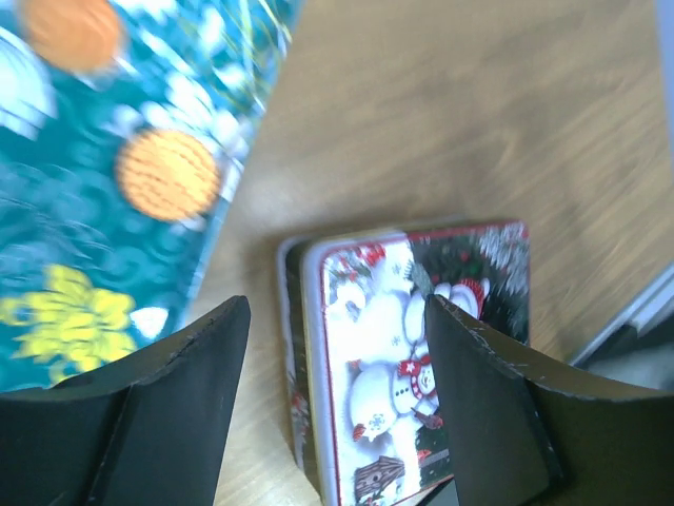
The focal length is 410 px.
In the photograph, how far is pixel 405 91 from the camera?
0.987 feet

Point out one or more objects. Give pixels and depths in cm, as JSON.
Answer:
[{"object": "tin", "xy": [416, 348], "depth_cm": 24.8}]

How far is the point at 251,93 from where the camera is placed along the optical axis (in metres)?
0.24

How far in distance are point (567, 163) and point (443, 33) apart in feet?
0.62

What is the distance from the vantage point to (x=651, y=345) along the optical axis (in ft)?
1.55

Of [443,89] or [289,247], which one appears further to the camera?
[443,89]

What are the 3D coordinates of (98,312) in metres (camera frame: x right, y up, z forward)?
(-0.127, -0.033, 0.214)

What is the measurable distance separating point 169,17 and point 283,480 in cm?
29.5

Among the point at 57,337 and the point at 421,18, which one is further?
the point at 421,18

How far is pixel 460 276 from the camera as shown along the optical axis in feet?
0.85

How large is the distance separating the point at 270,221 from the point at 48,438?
0.701ft

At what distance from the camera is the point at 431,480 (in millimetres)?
264

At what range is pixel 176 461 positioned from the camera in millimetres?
85

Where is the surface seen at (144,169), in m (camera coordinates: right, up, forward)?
(-0.100, 0.041, 0.209)

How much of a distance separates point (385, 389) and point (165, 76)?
21.2 centimetres

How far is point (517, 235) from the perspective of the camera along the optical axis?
0.28 meters

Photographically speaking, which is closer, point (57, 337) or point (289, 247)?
point (57, 337)

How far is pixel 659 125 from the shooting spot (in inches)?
19.04
